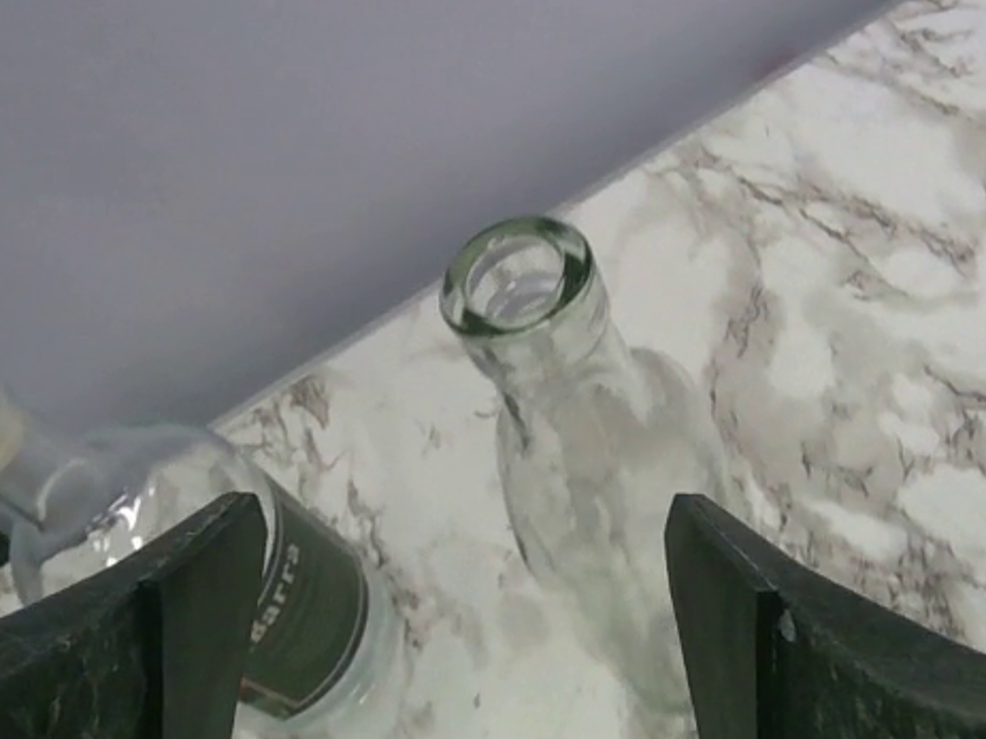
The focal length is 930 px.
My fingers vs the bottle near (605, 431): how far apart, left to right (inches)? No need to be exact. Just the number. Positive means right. 1
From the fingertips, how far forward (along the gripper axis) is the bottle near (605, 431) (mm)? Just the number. 39
